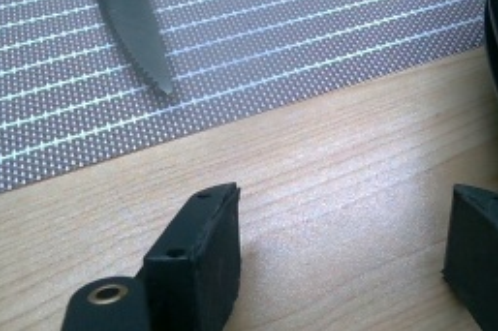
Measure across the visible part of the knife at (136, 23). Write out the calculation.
Real size: about 1.5 cm
Endpoints: (113, 31), (153, 19)
Apparent size = sqrt((153 - 113)^2 + (31 - 19)^2) = 42 px
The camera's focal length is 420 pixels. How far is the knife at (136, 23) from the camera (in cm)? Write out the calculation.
Depth = focal length * real size / apparent size = 420 * 1.5 / 42 = 15.0 cm
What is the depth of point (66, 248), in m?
0.111
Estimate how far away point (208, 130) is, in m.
0.131
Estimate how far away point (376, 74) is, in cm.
14.4
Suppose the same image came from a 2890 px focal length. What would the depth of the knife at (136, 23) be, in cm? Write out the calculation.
Depth = focal length * real size / apparent size = 2890 * 1.5 / 42 = 103.2 cm
